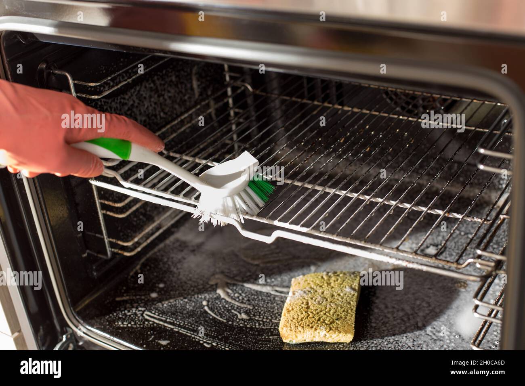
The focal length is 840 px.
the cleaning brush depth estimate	857 millimeters.
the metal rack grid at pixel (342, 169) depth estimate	1017 millimeters.
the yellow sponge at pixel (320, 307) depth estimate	906 millimeters.
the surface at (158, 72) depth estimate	998 millimeters.
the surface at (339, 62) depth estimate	642 millimeters.
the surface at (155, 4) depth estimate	698 millimeters.
